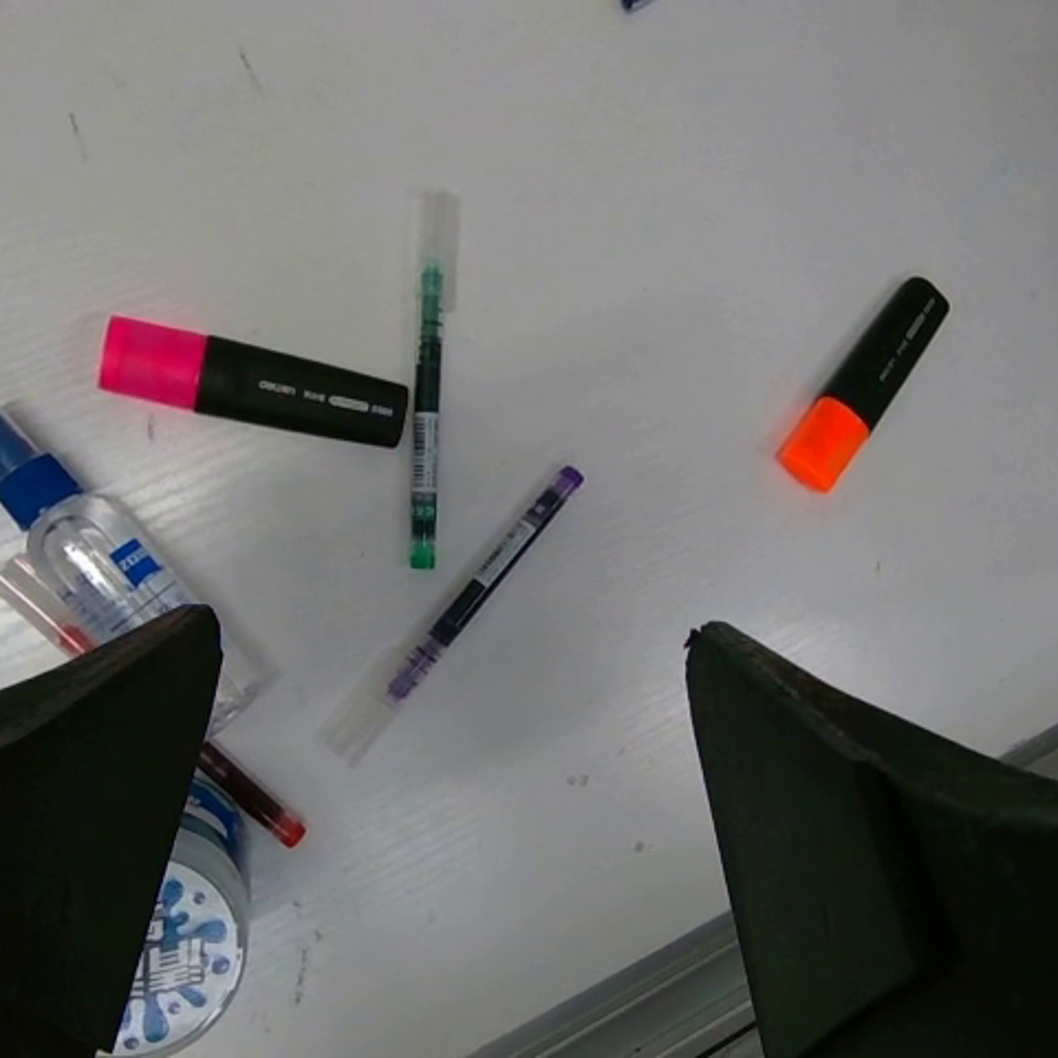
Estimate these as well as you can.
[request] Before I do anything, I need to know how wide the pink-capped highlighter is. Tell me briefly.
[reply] Somewhere near 2.5 centimeters.
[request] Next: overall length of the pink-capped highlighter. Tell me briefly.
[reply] About 10.3 centimeters.
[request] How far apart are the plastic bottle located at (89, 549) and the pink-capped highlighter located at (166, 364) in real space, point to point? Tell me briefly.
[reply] Straight line: 6.6 centimeters.
